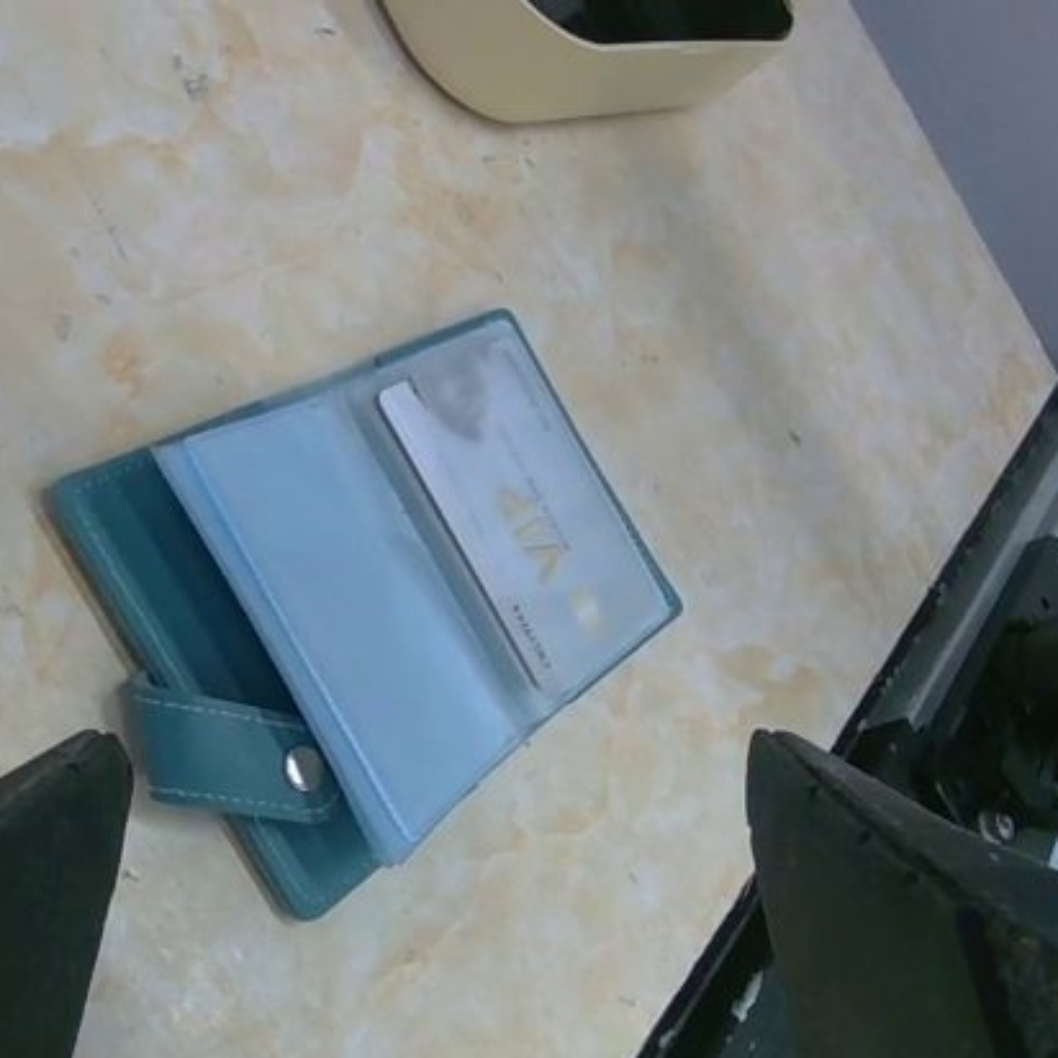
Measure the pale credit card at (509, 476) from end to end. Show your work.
Real size ≈ 8.8 cm
Edges: (450, 370), (612, 662)
Size in the image = sqrt((612 - 450)^2 + (662 - 370)^2) = 334 px
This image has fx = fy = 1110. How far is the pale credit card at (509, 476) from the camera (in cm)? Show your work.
Distance = focal length * real size / size in the image = 1110 * 8.8 / 334 = 29.2 cm
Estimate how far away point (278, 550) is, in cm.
23.0
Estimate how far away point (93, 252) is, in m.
0.249
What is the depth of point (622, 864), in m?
0.295
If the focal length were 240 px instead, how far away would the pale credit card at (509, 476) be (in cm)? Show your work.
Distance = focal length * real size / size in the image = 240 * 8.8 / 334 = 6.3 cm
